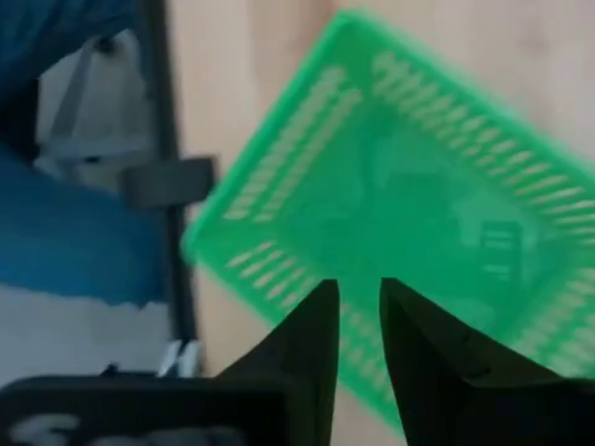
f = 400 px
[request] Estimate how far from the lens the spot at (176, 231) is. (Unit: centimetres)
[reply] About 23.1 centimetres.
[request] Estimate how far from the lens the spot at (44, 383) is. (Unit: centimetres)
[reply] About 3.7 centimetres.
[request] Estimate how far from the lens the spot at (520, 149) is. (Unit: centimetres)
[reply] About 14.0 centimetres.
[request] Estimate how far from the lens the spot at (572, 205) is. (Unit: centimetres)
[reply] About 15.1 centimetres.
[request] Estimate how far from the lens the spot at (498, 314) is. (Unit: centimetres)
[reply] About 18.6 centimetres.
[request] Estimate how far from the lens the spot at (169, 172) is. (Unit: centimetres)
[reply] About 22.8 centimetres.
